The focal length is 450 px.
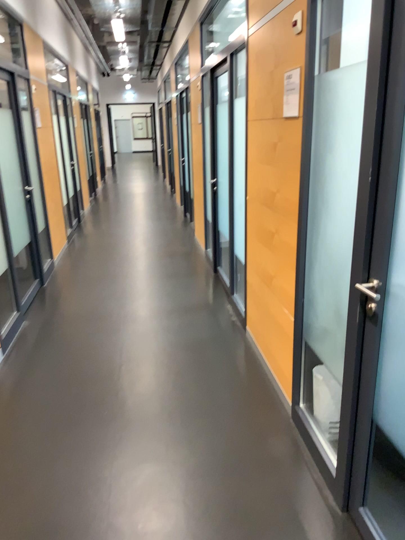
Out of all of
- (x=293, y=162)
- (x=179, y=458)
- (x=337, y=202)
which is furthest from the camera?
(x=293, y=162)

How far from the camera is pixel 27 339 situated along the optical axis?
138 inches

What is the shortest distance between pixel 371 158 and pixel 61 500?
187 cm

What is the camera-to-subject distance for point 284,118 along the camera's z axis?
234cm

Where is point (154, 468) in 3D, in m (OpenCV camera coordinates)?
(-0.23, 0.97, 2.13)

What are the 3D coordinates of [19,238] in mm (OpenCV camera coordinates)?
(-1510, -212, 3705)

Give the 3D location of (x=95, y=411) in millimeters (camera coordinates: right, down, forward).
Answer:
(-613, 847, 2576)

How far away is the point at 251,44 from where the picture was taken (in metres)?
2.42

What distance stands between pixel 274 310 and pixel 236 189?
134 centimetres

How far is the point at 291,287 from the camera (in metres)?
2.35

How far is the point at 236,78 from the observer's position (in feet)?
12.0

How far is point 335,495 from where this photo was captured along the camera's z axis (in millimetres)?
1831

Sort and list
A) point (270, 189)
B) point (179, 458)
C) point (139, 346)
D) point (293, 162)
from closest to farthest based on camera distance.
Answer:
point (179, 458), point (293, 162), point (270, 189), point (139, 346)

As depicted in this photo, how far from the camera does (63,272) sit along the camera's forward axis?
4.93m

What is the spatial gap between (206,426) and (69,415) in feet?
2.58

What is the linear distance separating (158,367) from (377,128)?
2.14 m

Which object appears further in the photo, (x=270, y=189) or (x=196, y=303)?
(x=196, y=303)

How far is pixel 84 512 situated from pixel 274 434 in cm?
100

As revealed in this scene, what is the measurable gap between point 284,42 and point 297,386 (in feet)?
5.83

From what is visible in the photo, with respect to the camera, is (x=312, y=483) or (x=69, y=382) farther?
(x=69, y=382)

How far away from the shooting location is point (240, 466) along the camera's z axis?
213 cm

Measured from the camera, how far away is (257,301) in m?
2.93

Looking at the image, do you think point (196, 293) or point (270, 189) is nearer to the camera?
point (270, 189)
